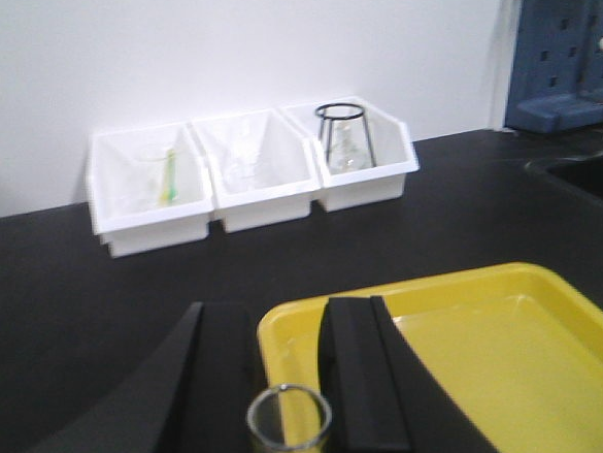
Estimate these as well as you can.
How far from the camera would you say the spot at (43, 58) is? No need to be exact. Don't use digits.

seven hundred forty-seven millimetres

For this photo, is the spot at (595, 287) or the spot at (259, 37) closer to the camera?

the spot at (595, 287)

Judge whether the spot at (513, 245) lies more than 330 millimetres away from the camera.

yes

Looking at this photo, what's the depth of the spot at (186, 440)? No need to be exact. Don't use digits.

seventy-nine millimetres

